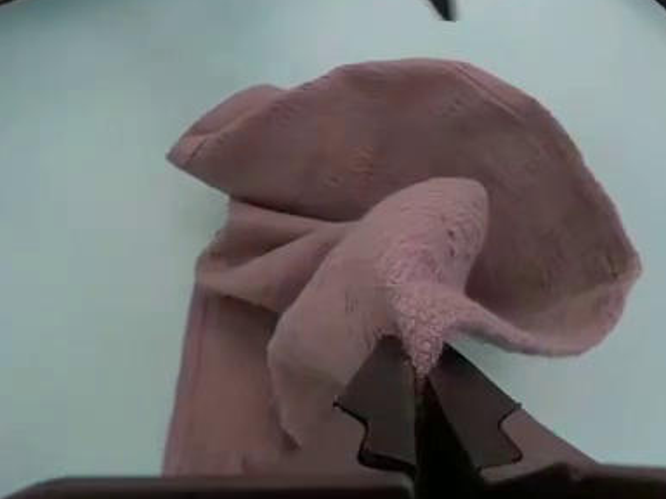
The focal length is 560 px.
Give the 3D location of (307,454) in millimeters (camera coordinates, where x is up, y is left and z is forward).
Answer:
(-23, 3, 61)

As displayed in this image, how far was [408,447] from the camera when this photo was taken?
0.06 m

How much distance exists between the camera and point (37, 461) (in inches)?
15.80

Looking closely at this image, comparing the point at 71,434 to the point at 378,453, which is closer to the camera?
the point at 378,453

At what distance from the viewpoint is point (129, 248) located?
1.580ft

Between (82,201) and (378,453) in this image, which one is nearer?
(378,453)

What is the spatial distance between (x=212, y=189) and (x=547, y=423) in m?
0.33

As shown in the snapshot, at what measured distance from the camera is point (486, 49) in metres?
0.56

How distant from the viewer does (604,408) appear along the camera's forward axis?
0.39 meters

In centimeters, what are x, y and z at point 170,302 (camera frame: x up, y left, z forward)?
(-4.3, 13.1, 45.5)

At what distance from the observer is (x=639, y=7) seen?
0.58 metres

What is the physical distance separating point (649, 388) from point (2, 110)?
62.8 centimetres

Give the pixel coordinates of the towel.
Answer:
(380, 196)

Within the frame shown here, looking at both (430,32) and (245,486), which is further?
(430,32)

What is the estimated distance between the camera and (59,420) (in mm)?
416

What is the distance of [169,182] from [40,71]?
0.21m

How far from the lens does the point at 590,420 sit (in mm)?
390

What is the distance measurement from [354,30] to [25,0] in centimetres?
37.6
